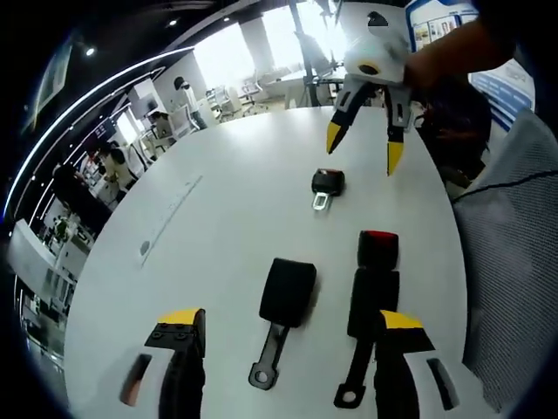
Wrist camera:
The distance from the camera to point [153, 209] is 0.416 m.
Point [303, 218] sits 0.280 m from the camera.
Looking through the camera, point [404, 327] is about 0.072 m away.
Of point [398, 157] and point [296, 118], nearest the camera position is point [398, 157].
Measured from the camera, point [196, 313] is 0.085 m away.
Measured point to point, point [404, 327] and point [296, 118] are 0.637 m apart.
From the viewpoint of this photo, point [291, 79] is 1.697 m away.
